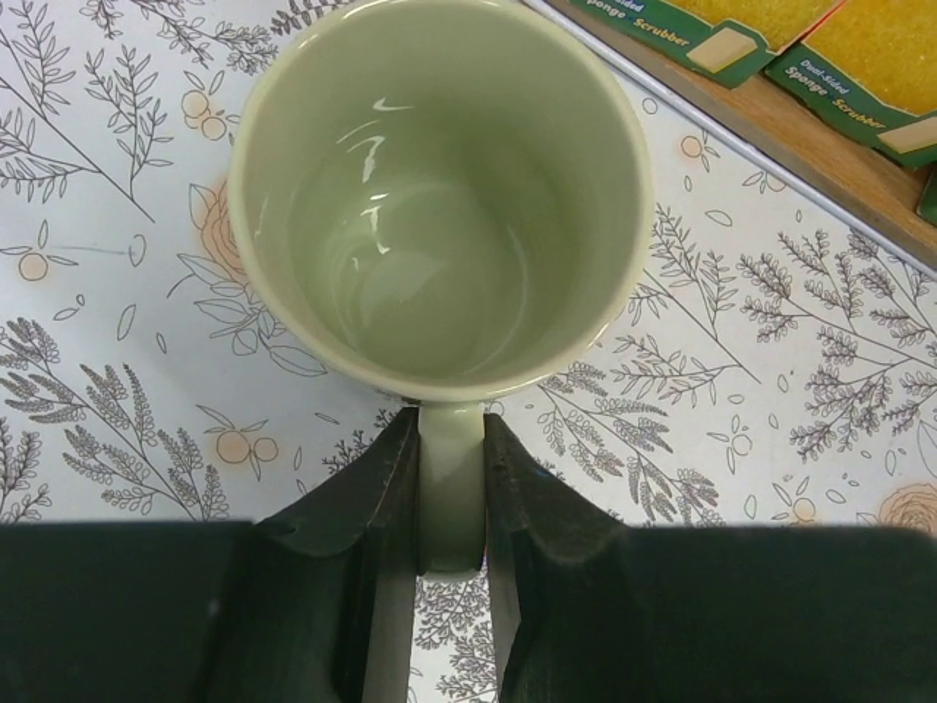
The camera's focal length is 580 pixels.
1. Scanning this photo from bottom to top, which of the mug or the handle do you reach last?
the mug
2. Rotate this image 180 degrees: would the handle then appear higher than the mug?
yes
